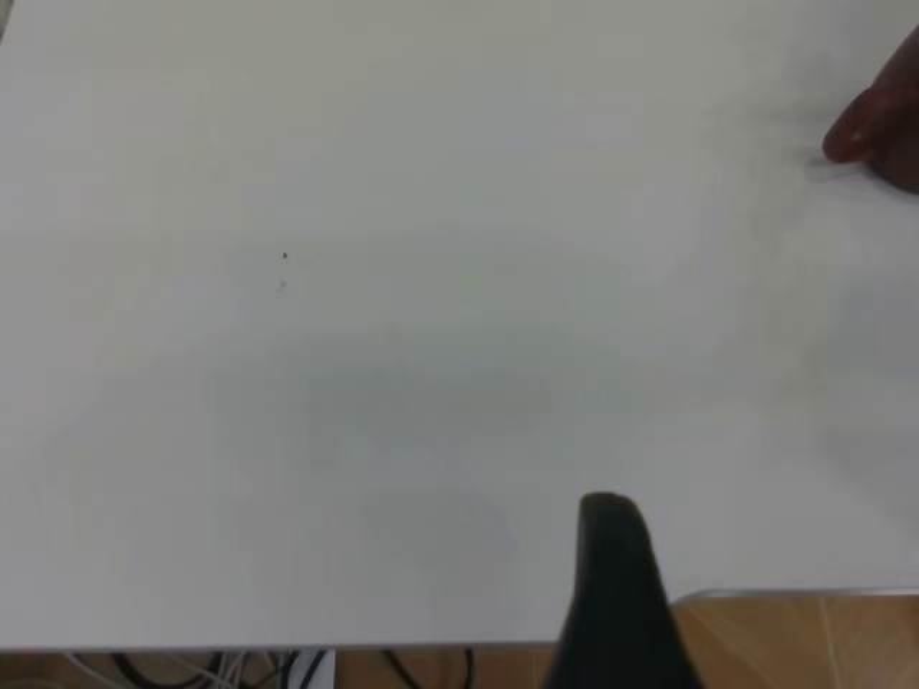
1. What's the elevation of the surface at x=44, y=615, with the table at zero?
~0.0 centimeters
